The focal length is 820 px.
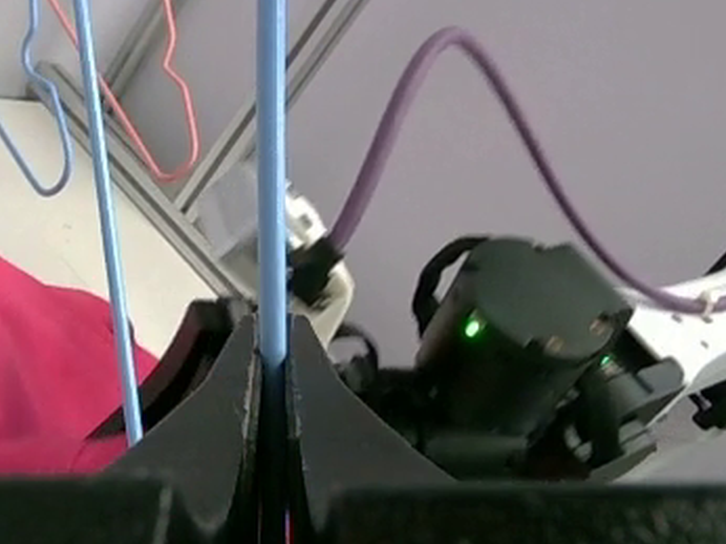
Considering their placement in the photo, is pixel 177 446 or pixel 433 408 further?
pixel 433 408

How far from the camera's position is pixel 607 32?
855mm

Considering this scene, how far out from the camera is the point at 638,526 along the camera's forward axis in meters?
0.035

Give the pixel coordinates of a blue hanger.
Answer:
(278, 145)

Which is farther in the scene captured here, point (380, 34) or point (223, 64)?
point (223, 64)

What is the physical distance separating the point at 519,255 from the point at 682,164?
0.609m

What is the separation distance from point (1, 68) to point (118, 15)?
0.598ft

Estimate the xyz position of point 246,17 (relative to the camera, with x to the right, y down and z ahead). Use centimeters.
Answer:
(-15.5, -33.7, 106.3)

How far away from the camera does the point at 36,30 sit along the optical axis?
986 millimetres

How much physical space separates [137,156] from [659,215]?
0.621 metres

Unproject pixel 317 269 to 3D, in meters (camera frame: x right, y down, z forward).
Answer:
(-0.016, -0.001, 0.275)

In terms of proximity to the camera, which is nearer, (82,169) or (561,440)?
(561,440)

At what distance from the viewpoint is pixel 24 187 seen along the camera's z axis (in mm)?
879

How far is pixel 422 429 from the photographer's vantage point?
13.15 inches

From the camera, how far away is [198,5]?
1098 millimetres

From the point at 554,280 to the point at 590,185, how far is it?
0.616 m

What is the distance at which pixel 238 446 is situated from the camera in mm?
88

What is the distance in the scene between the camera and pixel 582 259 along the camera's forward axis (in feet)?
1.056
